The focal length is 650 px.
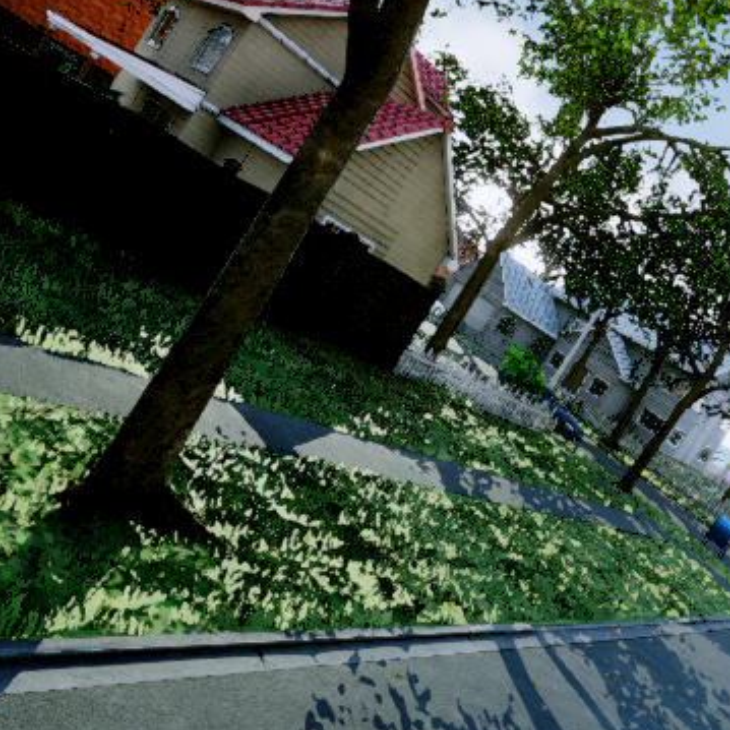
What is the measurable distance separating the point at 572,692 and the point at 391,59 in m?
6.80

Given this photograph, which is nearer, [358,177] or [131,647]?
[131,647]

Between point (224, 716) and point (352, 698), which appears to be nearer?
point (224, 716)

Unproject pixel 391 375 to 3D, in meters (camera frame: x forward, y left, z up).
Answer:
(16.23, -0.76, -0.20)

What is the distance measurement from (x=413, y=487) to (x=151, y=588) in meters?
5.41

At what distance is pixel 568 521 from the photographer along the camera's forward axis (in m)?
13.5

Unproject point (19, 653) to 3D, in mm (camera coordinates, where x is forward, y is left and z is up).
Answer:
(4225, 1886, -1593)

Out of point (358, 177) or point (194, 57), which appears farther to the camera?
point (194, 57)

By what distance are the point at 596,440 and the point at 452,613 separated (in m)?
27.5

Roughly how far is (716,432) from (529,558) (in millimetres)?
45194

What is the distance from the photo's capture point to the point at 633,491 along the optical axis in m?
23.1

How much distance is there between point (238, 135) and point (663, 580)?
16666 millimetres

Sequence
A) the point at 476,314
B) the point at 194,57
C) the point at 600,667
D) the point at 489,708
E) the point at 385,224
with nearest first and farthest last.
the point at 489,708 → the point at 600,667 → the point at 385,224 → the point at 194,57 → the point at 476,314

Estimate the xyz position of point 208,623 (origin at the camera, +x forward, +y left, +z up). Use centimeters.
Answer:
(527, 109, -187)

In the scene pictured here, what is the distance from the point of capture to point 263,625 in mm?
5632

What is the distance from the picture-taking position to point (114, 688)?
4416 millimetres

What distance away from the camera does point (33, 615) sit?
4572 millimetres

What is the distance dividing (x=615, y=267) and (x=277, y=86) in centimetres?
1197

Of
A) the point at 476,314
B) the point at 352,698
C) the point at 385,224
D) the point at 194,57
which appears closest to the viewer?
the point at 352,698

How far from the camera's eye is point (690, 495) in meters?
32.7

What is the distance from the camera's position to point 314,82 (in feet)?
68.9

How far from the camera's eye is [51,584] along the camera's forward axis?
15.9 feet

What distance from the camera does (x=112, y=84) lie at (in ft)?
84.0
